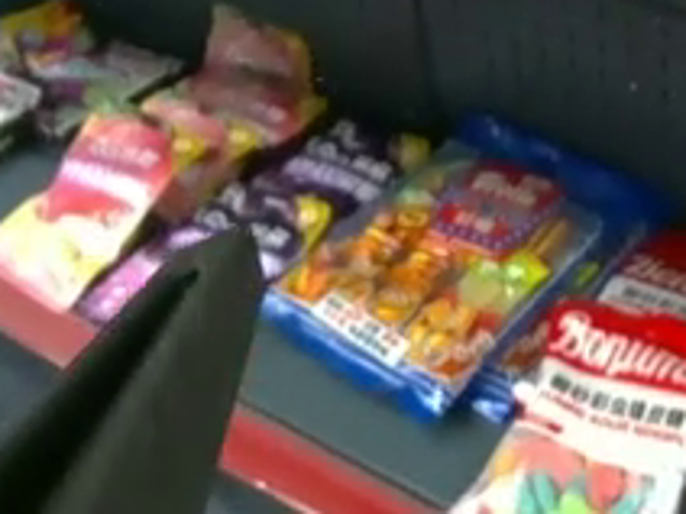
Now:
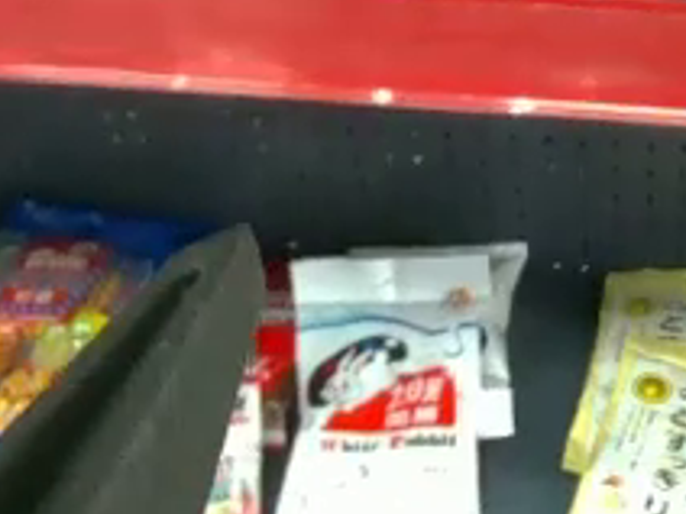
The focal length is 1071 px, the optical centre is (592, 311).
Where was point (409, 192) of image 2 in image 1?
out of view
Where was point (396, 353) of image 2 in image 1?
out of view
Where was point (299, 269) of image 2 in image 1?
out of view
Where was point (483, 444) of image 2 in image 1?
out of view
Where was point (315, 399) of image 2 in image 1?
out of view
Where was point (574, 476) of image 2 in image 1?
out of view
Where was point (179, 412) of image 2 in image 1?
on the gripper
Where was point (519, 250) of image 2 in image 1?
out of view
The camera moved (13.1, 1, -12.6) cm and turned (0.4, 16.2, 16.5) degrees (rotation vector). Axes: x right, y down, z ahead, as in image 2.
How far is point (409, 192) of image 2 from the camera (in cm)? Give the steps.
In image 1: out of view, so can't triangulate
Estimated depth ≈ 83.0 cm
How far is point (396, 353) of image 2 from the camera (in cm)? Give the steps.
In image 1: out of view, so can't triangulate
Estimated depth ≈ 73.4 cm
